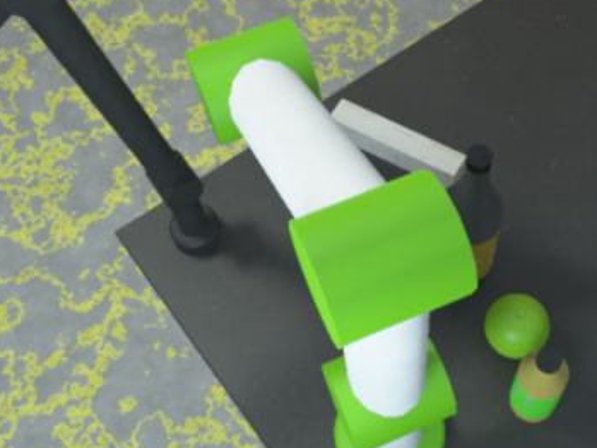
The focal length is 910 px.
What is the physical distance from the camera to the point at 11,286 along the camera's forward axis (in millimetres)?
2199

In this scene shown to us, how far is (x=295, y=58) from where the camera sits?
917 mm

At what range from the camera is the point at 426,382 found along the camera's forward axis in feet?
3.099

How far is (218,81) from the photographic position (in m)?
0.910

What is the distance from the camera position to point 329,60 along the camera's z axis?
2.423m

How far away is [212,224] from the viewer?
129.6 cm

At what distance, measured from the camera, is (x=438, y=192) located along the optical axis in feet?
2.199

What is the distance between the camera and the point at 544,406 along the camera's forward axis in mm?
1092

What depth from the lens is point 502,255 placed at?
1.267 m
